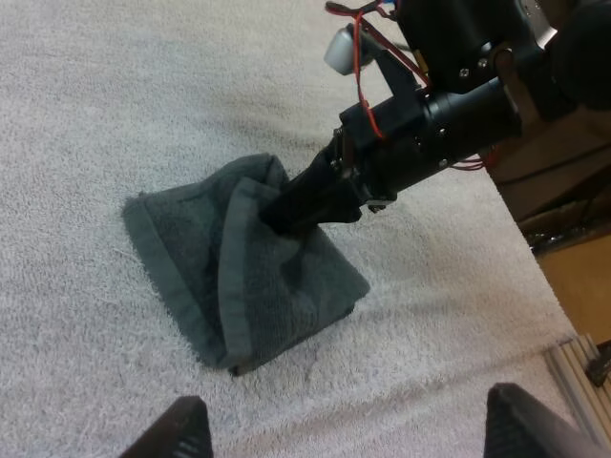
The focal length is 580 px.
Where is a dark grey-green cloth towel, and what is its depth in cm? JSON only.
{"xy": [246, 291], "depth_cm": 35.4}
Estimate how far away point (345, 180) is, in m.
0.345
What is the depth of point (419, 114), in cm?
31.7
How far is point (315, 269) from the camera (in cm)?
39.7
